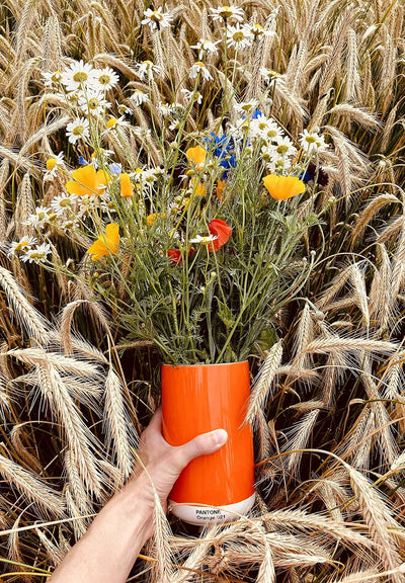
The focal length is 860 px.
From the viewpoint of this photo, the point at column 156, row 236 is 1.08m away.
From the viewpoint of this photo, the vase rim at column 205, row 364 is 1.11m away.
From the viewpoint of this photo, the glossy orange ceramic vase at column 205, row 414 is 1.11m away.
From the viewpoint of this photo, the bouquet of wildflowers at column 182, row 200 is 1.15m away.
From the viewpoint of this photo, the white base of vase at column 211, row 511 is 1.10m away.
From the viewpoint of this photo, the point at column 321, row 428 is 1.28m away.
